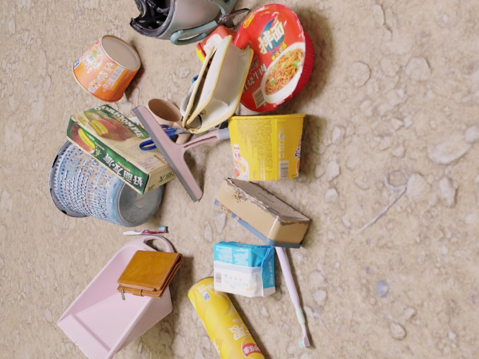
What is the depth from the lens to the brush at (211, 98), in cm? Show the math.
Opposite edges: (206, 71), (205, 131)
Real size across the view ≈ 12.3 cm
Apparent size = sqrt((206 - 205)^2 + (131 - 71)^2) = 60 px
Focal length ≈ 570 px
Distance from the camera = focal length * real size / apparent size = 570 * 12.3 / 60 = 116.8 cm
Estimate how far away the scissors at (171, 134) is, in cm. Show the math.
Opposite edges: (140, 149), (188, 131)
Real size across the view ≈ 10.6 cm
Apparent size = sqrt((188 - 140)^2 + (149 - 131)^2) = 51 px
Distance from the camera = focal length * real size / apparent size = 570 * 10.6 / 51 = 118.5 cm
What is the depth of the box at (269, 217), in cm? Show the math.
Opposite edges: (221, 186), (302, 240)
Real size across the view ≈ 17.1 cm
Apparent size = sqrt((302 - 221)^2 + (240 - 186)^2) = 97 px
Distance from the camera = focal length * real size / apparent size = 570 * 17.1 / 97 = 100.5 cm
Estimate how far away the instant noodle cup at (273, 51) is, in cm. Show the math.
Opposite edges: (273, 3), (273, 110)
Real size across the view ≈ 19.1 cm
Apparent size = 110 - 3 = 107 px
Distance from the camera = focal length * real size / apparent size = 570 * 19.1 / 107 = 101.7 cm
